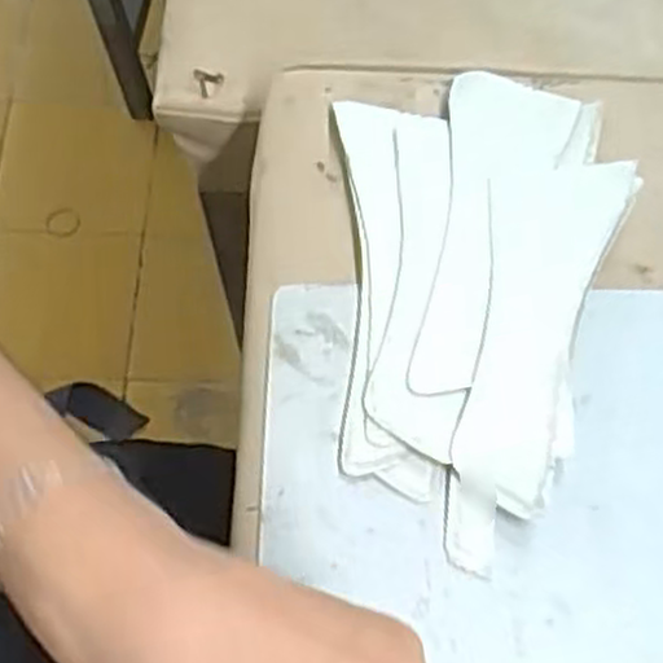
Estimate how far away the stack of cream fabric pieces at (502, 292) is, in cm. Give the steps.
Edge pixels: (474, 70), (487, 575)
Real size ≈ 21.2 cm
Size in the image = √((487 − 474)² + (575 − 70)²) = 505 px
Focal length ≈ 960 px
Depth = focal length × real size / size in the image = 960 × 21.2 / 505 = 40.3 cm
